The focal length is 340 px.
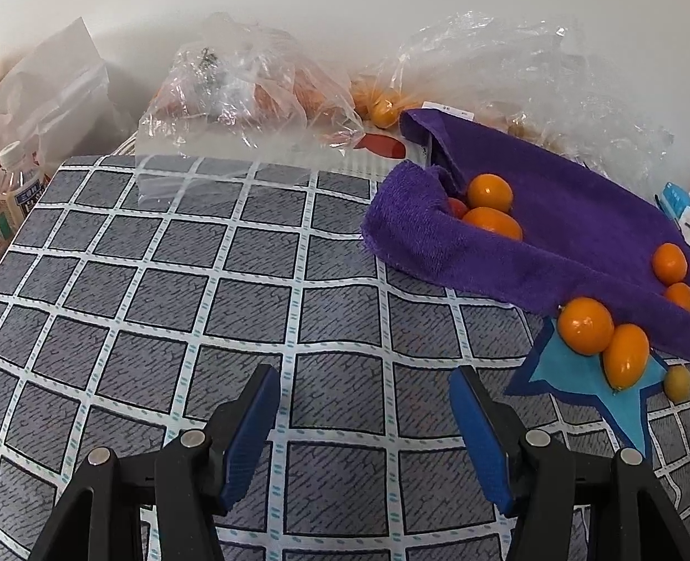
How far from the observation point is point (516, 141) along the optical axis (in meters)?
0.296

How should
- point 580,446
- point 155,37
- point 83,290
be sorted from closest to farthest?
point 580,446
point 83,290
point 155,37

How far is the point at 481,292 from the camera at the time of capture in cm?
17.9

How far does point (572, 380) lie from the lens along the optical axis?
148 millimetres

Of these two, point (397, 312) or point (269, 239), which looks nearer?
point (397, 312)

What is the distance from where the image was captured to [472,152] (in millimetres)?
297

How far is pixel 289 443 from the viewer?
11.3 cm

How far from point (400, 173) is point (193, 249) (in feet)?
0.387

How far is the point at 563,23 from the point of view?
291 mm

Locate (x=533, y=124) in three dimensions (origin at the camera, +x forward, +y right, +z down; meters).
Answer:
(0.339, 0.228, -0.192)

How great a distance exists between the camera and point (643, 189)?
1.159ft

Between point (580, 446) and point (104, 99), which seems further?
point (104, 99)

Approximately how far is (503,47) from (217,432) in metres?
0.445

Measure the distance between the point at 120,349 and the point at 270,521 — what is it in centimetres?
9.6

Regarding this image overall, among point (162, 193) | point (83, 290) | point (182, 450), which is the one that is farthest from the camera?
point (162, 193)

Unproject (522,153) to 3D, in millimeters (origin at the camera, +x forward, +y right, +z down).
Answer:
(297, 179, -130)

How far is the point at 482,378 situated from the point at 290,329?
91 mm

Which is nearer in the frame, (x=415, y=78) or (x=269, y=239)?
(x=269, y=239)

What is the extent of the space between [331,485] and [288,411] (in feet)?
0.108

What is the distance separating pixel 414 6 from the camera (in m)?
0.316

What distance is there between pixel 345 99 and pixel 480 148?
0.459 ft

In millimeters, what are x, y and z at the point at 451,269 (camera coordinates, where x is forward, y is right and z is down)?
(175, 56, -6)

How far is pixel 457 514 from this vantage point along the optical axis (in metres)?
0.099
